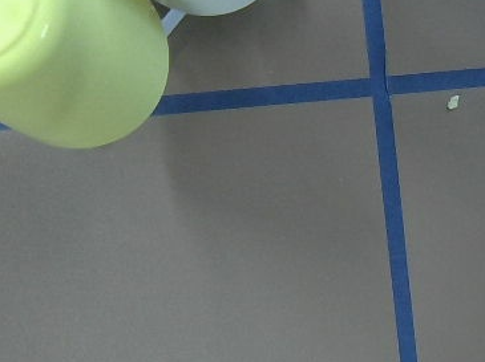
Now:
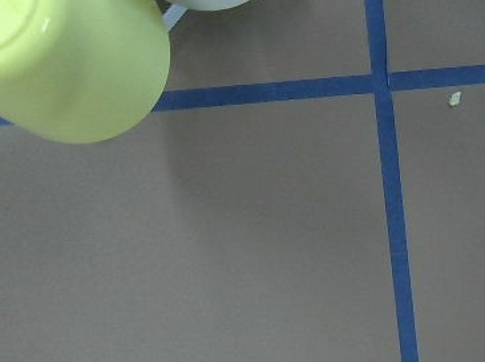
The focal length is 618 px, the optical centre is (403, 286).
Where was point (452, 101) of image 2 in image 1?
[451, 104]
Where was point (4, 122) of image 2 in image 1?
[3, 127]
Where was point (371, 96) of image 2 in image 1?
[369, 99]
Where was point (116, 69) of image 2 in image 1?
[115, 74]
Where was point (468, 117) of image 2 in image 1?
[466, 120]
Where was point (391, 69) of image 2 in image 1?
[389, 73]
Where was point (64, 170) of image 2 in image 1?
[63, 174]
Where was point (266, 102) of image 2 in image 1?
[265, 106]
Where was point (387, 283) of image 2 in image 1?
[386, 285]
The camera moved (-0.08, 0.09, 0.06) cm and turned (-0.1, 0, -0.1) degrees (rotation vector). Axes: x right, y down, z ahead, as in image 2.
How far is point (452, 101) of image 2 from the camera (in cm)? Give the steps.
In image 1: (451, 104)
Lens distortion: small
With the camera's turn undone = (451, 104) rotated by (0.1, 0, 0.1) degrees = (451, 103)
Shift in y = 103 - 101 = 2 px, too small to triangulate
Depth ≈ 34.1 cm
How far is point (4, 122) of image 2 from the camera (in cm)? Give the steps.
In image 1: (3, 127)
Lens distortion: small
With the camera's turn undone = (3, 127) rotated by (0.1, 0, 0.1) degrees = (3, 125)
Shift in y = 125 - 122 = 3 px, too small to triangulate
Depth ≈ 32.1 cm
